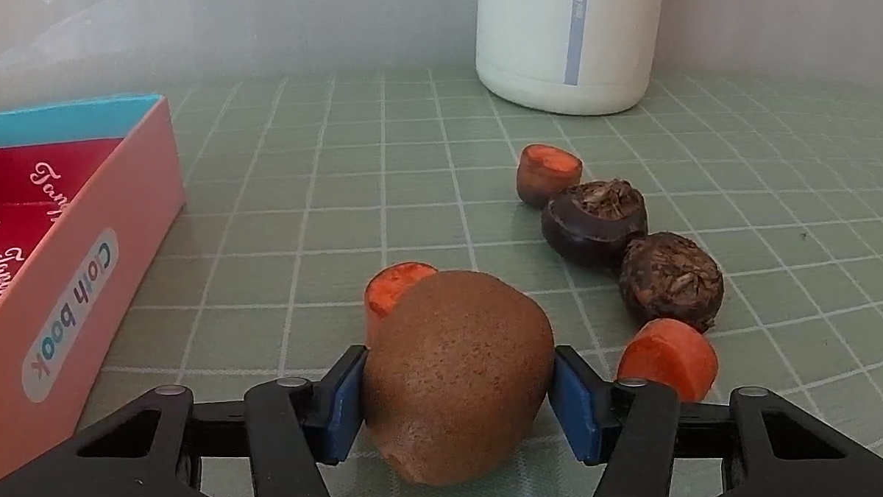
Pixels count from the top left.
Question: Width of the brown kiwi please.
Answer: 4.5 centimeters

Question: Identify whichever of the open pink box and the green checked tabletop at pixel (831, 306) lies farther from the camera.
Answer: the green checked tabletop

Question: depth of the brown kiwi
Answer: 12.2 centimeters

